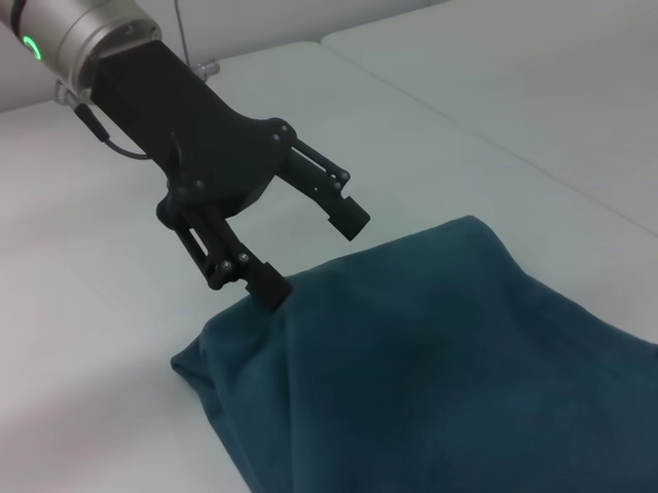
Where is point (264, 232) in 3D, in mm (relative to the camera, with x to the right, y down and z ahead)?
(-59, -14, 518)

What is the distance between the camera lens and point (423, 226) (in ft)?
1.674

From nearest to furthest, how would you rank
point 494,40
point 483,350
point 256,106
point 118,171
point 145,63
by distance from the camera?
point 145,63 → point 483,350 → point 118,171 → point 256,106 → point 494,40

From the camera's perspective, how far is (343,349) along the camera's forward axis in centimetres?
40.3

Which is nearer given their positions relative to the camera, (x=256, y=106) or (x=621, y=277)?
(x=621, y=277)

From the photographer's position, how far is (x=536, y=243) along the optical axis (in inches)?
18.94

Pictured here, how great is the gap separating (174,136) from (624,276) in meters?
0.323

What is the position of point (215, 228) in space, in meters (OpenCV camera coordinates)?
(-0.060, -0.010, 0.312)

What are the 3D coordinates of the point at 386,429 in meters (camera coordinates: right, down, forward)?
(0.029, 0.102, 0.353)

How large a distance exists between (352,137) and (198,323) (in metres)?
0.291

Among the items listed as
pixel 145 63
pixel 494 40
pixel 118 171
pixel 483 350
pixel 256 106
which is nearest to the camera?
pixel 145 63

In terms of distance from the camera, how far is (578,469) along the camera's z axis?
0.327 metres

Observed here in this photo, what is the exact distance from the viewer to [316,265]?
0.479m

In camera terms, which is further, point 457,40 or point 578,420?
point 457,40

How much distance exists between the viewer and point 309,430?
355 millimetres

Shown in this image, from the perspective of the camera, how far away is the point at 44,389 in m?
0.398

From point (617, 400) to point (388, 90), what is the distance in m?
0.471

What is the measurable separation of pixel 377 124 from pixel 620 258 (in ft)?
0.966

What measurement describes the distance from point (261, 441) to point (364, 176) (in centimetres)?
29.8

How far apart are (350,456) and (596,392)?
0.488ft

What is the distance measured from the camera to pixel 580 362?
38.5cm

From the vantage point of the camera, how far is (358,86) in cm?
74.5
